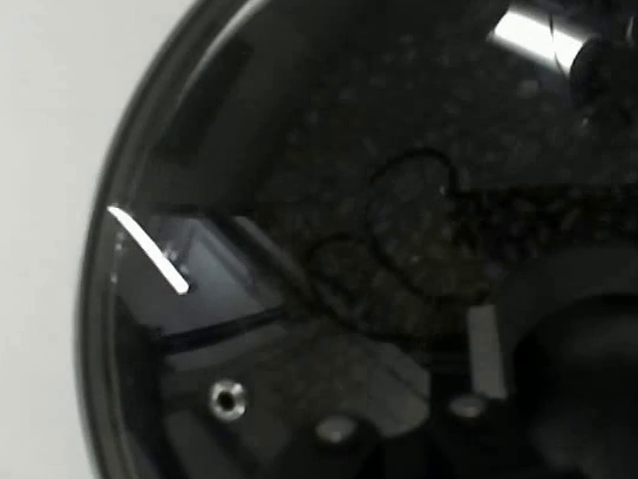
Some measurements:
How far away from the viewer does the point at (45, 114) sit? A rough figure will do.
35cm

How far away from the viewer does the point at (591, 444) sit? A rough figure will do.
16cm

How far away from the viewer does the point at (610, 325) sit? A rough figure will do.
17cm

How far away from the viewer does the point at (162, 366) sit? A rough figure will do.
26cm

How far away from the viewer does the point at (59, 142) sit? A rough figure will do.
35cm

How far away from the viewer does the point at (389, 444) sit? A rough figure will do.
12cm

